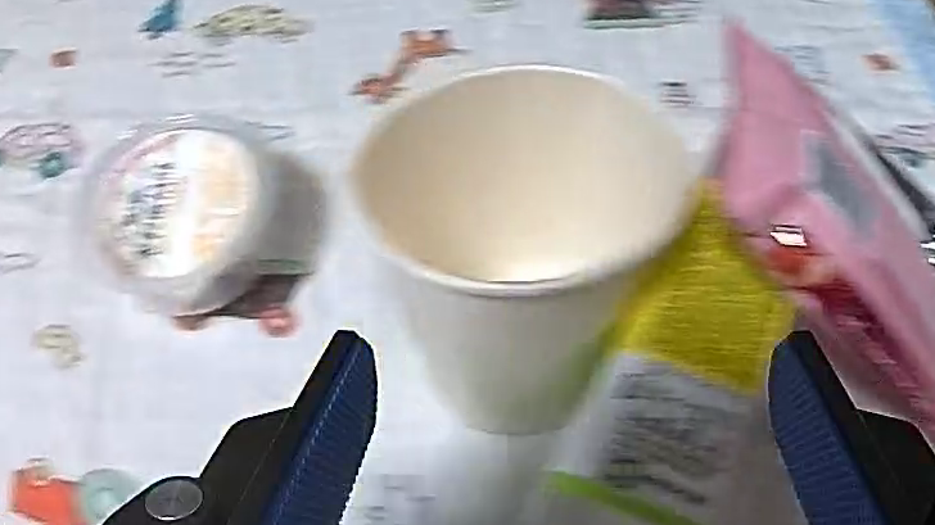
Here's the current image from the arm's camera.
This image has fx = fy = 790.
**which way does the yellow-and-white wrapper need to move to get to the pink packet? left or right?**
Right

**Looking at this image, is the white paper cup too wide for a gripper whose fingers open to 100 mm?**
No

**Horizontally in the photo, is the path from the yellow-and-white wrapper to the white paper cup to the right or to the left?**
Left

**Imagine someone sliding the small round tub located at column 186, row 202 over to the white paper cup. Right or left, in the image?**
Right

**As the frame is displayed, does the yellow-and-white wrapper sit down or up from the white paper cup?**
Down

